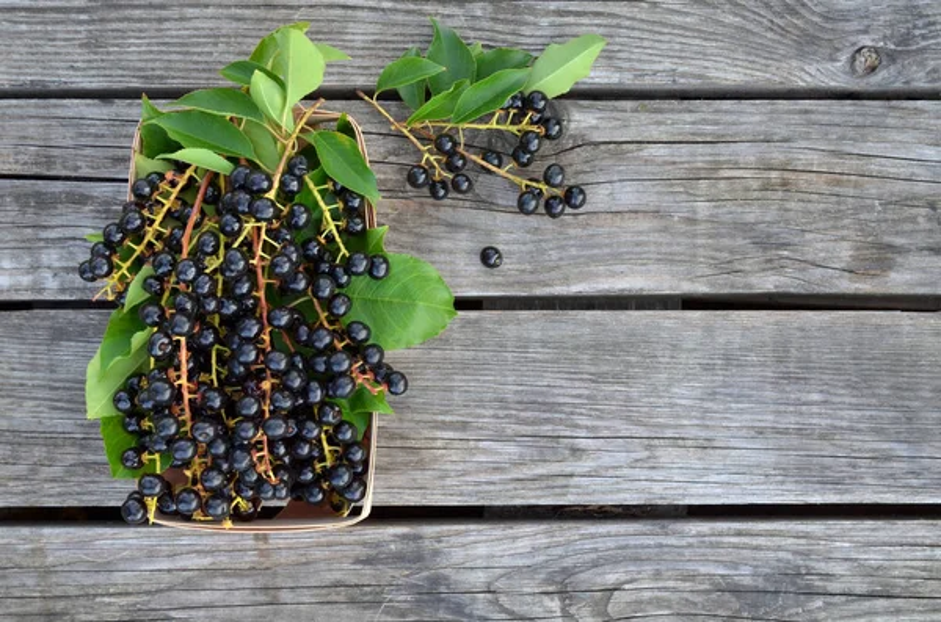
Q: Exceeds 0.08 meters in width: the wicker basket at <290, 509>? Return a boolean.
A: true
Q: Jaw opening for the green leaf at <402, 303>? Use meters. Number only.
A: 0.044
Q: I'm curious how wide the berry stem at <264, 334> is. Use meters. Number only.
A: 0.003
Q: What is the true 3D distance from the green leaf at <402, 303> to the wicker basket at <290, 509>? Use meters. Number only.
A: 0.117
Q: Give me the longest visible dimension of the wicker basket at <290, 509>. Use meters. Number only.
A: 0.202
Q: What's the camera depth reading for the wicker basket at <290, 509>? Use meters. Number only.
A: 0.588
